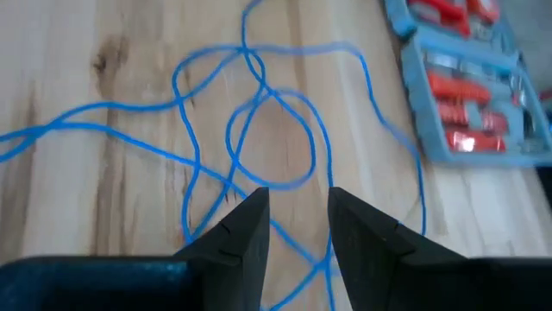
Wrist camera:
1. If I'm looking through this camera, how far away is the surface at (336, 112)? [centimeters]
Looks like 22.0 centimeters.
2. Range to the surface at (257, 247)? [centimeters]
I'd estimate 7.0 centimeters.
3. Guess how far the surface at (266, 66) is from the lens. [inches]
8.1 inches from the camera.
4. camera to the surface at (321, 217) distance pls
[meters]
The camera is 0.186 meters from the surface at (321, 217).
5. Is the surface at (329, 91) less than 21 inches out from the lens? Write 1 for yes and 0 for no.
1
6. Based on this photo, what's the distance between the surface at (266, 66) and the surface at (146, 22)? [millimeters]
About 84 millimeters, straight-line.
